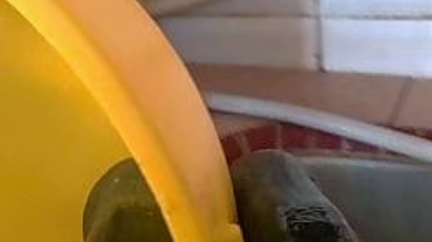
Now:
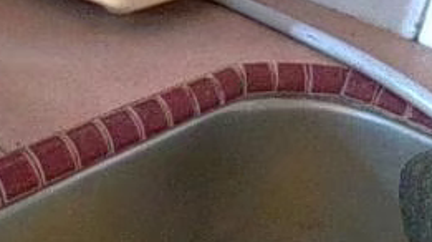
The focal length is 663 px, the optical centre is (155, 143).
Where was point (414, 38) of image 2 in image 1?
[320, 69]
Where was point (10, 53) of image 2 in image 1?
out of view
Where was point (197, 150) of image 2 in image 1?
out of view
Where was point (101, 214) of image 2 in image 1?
out of view
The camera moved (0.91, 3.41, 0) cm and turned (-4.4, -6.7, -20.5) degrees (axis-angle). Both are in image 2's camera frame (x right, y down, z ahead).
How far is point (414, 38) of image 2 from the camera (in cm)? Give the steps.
Match in image 1: (320, 69)
Lens distortion: small
With the camera's turn undone = (320, 69) rotated by (4.4, 6.7, 20.5) degrees = (431, 94)
Disparity in y = 94 - 38 = 56 px
Pixels from centre = 94 - 143 = -49 px
Depth = (focal length · move down - pixels from centre · move ahead) / disparity = (663 · 3.41 - (-49) · 0) / 56 = (2260.83 - 0) / 56 = 2260.83 / 56 = 40.4 cm
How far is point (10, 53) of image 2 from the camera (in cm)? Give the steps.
Match in image 1: out of view, so can't triangulate
Depth by eye ≈ 34.5 cm
